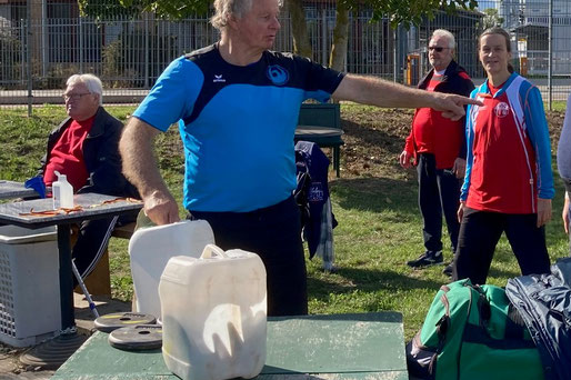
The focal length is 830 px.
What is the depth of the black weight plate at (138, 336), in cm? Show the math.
Endpoints: (108, 339), (162, 337)
Physical span: about 17.7 cm
Span in pixels = sqrt((162 - 108)^2 + (339 - 337)^2) = 54 px
Distance from the camera = focal length * physical span / span in pixels = 830 * 17.7 / 54 = 272.1 cm
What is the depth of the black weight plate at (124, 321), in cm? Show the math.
Endpoints: (94, 327), (152, 316)
Physical span: about 21.2 cm
Span in pixels = sqrt((152 - 94)^2 + (327 - 316)^2) = 59 px
Distance from the camera = focal length * physical span / span in pixels = 830 * 21.2 / 59 = 298.2 cm
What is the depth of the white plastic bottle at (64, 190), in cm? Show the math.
Endpoints: (59, 172), (61, 209)
Physical span: about 23.4 cm
Span in pixels = sqrt((61 - 59)^2 + (209 - 172)^2) = 37 px
Distance from the camera = focal length * physical span / span in pixels = 830 * 23.4 / 37 = 524.9 cm
